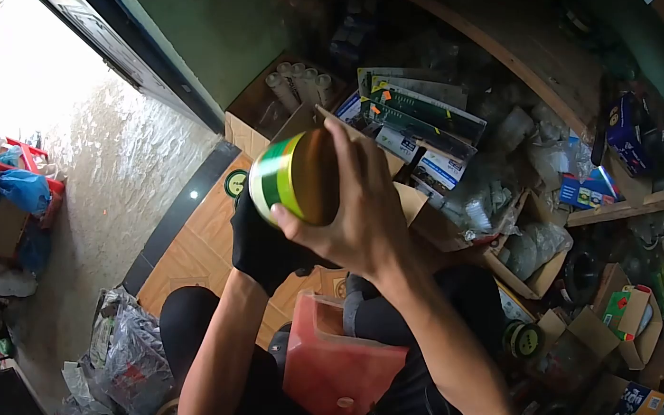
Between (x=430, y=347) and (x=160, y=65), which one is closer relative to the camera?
(x=430, y=347)

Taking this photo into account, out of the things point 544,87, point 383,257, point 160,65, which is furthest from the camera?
point 160,65

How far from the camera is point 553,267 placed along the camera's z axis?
0.74 metres

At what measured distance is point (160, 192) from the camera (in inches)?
40.83

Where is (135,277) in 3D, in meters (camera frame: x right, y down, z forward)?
(-0.772, 0.262, 0.937)

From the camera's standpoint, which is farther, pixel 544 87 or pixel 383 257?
pixel 544 87

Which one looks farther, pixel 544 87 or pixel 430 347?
pixel 544 87

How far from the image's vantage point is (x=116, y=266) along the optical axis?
3.192 ft

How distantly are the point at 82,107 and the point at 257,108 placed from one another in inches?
48.32

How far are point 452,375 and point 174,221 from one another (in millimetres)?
1025

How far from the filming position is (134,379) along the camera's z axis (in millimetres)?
629

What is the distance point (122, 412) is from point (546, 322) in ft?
5.20

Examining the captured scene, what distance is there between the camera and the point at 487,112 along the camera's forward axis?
28.96 inches

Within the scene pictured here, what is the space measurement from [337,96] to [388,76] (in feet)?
0.71

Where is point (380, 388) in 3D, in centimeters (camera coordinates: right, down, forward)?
(9.7, 34.9, 48.4)

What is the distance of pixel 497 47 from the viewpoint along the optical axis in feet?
1.49

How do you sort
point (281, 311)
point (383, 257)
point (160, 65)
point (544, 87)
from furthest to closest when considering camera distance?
point (281, 311) > point (160, 65) > point (544, 87) > point (383, 257)

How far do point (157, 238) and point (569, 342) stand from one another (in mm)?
1543

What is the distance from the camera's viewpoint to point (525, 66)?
1.453 feet

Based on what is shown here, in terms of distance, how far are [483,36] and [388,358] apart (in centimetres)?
66.4

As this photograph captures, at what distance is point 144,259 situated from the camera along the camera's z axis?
94.1 cm

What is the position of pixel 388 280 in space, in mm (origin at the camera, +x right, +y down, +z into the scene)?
(56, 71, 278)

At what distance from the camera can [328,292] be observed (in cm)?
92.8
